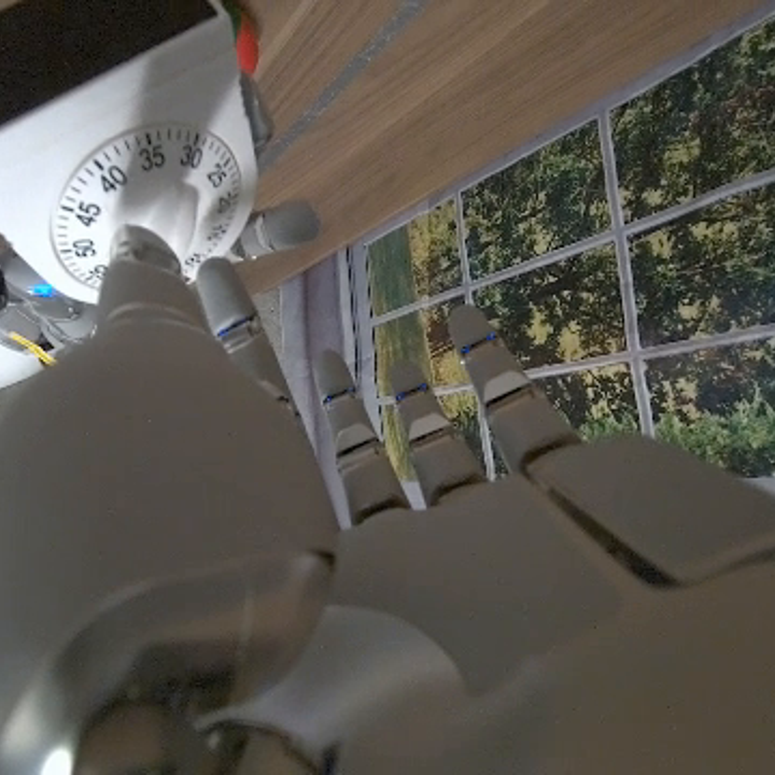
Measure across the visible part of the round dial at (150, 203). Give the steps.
Physical size ~ 6.0 cm
Edges: (54, 213), (241, 195)
Apparent size = sqrt((241 - 54)**2 + (213 - 195)**2) = 188 px
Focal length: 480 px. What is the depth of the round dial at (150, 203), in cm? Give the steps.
Depth = focal length * physical size / apparent size = 480 * 6.0 / 188 = 15.3 cm
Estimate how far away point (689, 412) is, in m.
0.498
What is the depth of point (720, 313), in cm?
47.7
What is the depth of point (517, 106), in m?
0.551
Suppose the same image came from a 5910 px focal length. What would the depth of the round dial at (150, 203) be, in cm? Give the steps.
Depth = focal length * physical size / apparent size = 5910 * 6.0 / 188 = 188.6 cm
